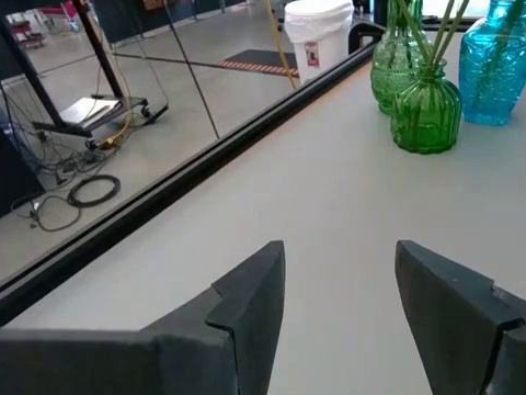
Up/down (gripper camera) from the tool axis to the green vase at (426, 115): up
hand lateral shift for the green vase at (426, 115) (cm): right 10.2
camera-to-green vase at (426, 115) distance (cm): 33.8
